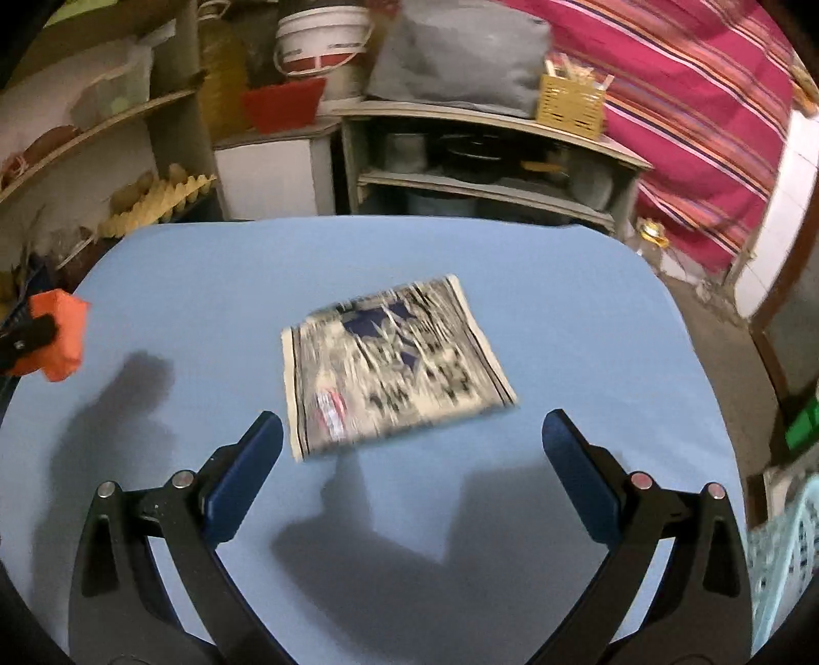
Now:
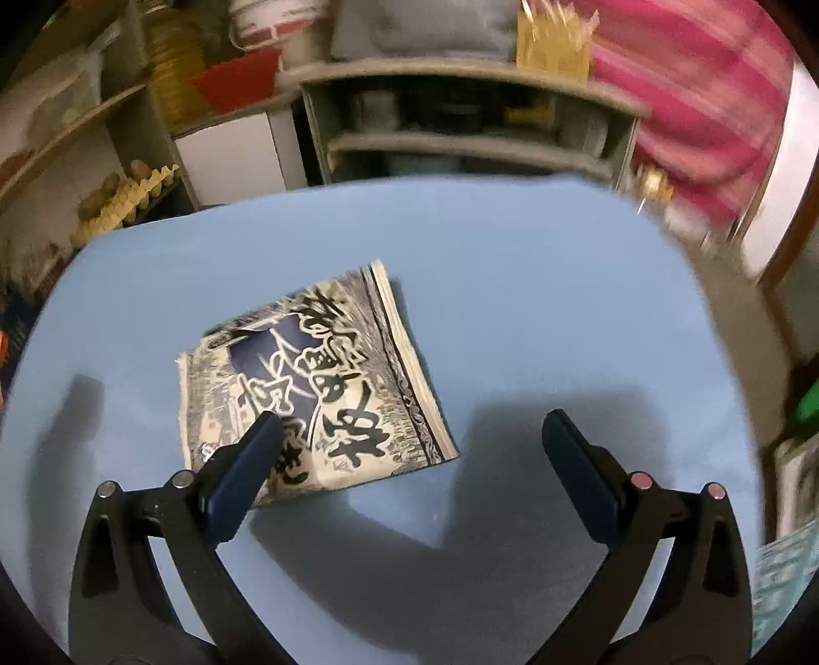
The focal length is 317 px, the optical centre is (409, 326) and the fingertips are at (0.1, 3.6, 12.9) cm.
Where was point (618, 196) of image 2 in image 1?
[615, 241]
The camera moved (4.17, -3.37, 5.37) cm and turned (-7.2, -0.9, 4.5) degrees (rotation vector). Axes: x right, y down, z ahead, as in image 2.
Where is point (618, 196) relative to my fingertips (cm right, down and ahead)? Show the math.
Same point in image 1: (615, 241)
Lens distortion: too large to triangulate
Depth ≈ 22.4 cm
Right of the camera ≈ 19.1 cm
Down from the camera ≈ -11.9 cm
From the fingertips = (right, down, depth) − fingertips = (19.1, -11.9, 22.4) − (0.1, 3.6, 12.9) = (19.0, -15.5, 9.5) cm
Between the fingers? no
